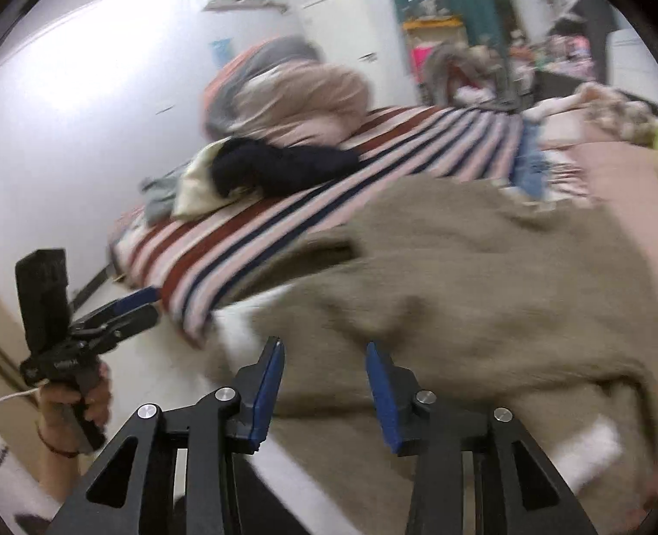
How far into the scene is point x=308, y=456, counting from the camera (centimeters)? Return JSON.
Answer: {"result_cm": 16.0}
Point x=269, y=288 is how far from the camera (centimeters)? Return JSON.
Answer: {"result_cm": 29.5}
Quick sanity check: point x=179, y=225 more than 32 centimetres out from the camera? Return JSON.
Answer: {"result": true}
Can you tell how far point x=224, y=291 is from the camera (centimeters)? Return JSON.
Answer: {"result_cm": 33.3}
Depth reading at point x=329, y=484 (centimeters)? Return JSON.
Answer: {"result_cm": 14.1}
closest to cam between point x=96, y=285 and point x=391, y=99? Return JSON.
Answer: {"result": "point x=96, y=285"}
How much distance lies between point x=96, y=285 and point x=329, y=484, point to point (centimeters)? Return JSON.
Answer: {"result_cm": 251.1}
